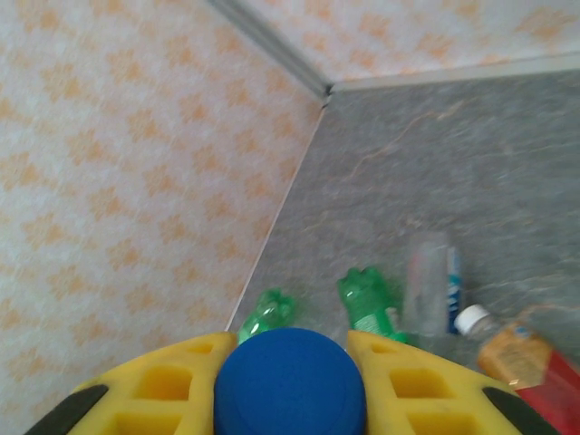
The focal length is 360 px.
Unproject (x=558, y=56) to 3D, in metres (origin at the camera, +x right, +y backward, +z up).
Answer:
(0.325, -0.431, 0.194)

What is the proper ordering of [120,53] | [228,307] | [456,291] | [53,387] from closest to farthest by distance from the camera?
[456,291], [120,53], [53,387], [228,307]

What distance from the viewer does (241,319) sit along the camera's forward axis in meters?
0.668

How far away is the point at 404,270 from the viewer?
462 mm

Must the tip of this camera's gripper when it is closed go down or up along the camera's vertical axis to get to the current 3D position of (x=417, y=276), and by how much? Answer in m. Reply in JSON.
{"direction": "down", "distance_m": 0.034}

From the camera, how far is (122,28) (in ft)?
1.784

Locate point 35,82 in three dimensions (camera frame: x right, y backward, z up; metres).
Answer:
(-0.364, -0.496, 0.187)

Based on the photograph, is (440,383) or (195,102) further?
(195,102)

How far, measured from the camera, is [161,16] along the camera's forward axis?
0.573 metres

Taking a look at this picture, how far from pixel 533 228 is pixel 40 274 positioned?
677mm

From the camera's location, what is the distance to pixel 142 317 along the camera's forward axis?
2.157ft

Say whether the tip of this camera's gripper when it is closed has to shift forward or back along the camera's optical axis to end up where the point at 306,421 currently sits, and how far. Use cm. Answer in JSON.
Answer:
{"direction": "back", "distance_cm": 3.5}

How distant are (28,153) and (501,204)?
0.636 m

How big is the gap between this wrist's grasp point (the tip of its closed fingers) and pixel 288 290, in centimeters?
51.9

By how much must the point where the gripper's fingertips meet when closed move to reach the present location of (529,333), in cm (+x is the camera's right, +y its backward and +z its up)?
(20.8, -21.6, -6.9)

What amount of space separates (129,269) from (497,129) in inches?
24.17

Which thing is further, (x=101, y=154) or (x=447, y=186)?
(x=101, y=154)

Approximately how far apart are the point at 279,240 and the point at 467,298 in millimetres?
356

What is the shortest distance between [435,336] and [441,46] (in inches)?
16.07

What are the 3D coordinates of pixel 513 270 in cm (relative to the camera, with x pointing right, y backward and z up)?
(23.3, -37.3, -5.9)

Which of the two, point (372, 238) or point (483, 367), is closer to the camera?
point (483, 367)

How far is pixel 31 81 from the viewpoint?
0.493 meters

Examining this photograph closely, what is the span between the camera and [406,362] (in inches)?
2.85

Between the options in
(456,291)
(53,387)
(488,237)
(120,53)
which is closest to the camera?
(456,291)

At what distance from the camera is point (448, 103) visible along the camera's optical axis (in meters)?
0.511

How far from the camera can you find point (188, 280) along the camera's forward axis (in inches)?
27.45

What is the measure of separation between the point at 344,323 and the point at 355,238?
0.412 ft
